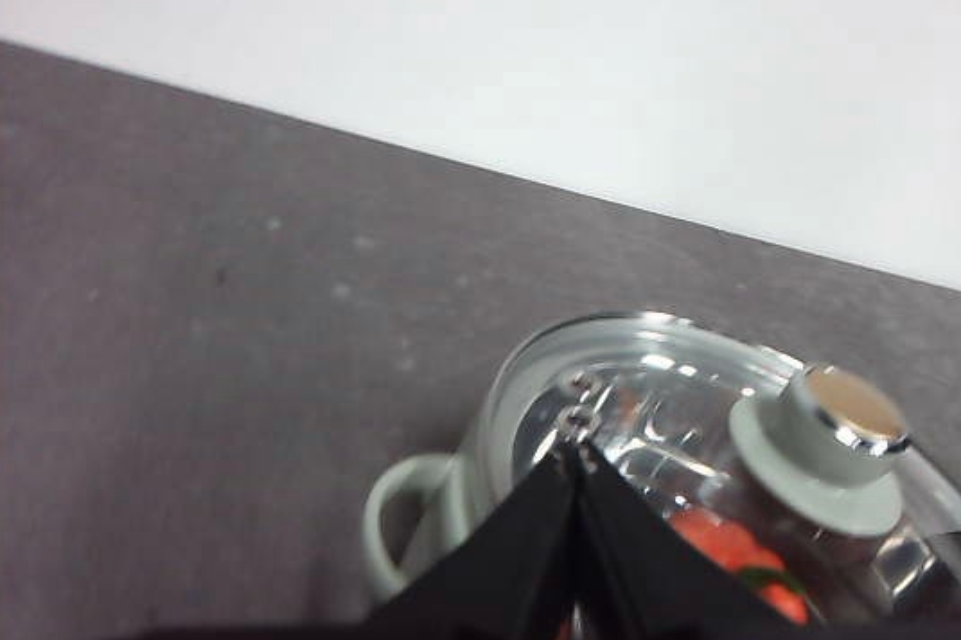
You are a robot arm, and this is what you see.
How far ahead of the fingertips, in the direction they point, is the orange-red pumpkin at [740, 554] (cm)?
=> Roughly 15.4 cm.
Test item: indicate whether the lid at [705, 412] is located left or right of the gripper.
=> Right.
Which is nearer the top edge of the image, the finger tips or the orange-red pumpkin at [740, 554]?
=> The finger tips.
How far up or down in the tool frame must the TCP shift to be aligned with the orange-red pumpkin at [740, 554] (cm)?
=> Down: 13.5 cm.
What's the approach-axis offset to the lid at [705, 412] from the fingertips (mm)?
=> Roughly 253 mm.
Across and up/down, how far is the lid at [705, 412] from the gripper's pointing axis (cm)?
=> Right: 6.7 cm, down: 12.5 cm.
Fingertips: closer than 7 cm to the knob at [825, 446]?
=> No.
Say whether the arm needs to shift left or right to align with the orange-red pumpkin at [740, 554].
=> Right.
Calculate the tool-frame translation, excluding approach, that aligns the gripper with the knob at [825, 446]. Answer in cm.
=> Right: 8.6 cm, down: 7.2 cm.
